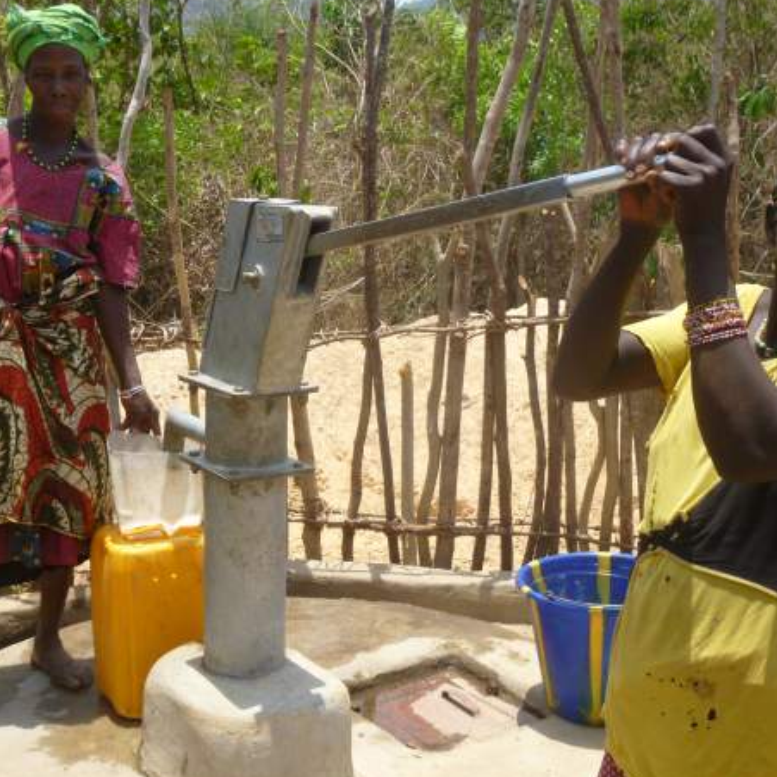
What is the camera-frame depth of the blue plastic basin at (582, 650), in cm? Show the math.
Edges: (596, 551), (563, 719)
True span across the line of sight ≈ 39.0 cm
Span in the image = sqrt((596 - 563)^2 + (719 - 551)^2) = 171 px
Focal length ≈ 1120 px
Distance from the camera = focal length * true span / span in the image = 1120 * 39.0 / 171 = 255.4 cm
